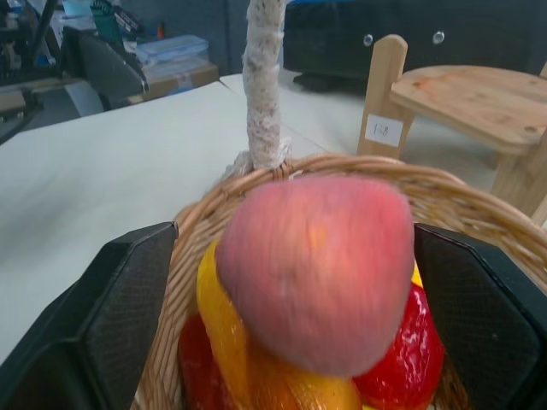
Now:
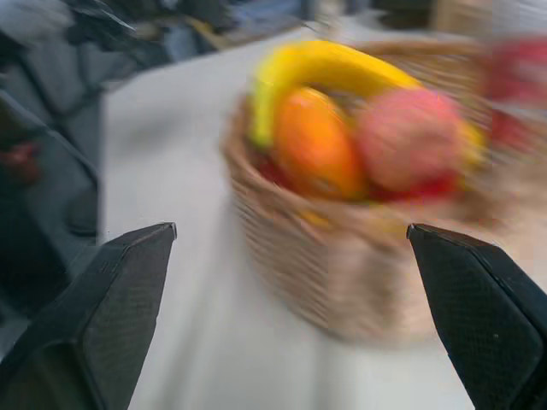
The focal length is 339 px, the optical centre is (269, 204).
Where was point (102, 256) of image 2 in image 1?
on the gripper
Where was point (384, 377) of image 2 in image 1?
out of view
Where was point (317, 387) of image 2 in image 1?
out of view
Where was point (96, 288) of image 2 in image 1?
on the gripper
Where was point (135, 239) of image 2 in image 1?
on the gripper
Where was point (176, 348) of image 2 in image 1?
out of view
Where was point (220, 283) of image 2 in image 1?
out of view
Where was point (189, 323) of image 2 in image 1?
out of view
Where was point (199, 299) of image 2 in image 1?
out of view
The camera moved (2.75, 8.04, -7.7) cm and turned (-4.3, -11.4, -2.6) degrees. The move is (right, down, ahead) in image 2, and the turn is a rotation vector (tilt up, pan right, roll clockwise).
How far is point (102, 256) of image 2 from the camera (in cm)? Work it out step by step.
Match in image 1: it moves with the camera, so can't triangulate
Depth by eye ≈ 7.2 cm
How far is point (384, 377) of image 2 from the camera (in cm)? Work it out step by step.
Match in image 1: out of view, so can't triangulate
Depth by eye ≈ 18.2 cm
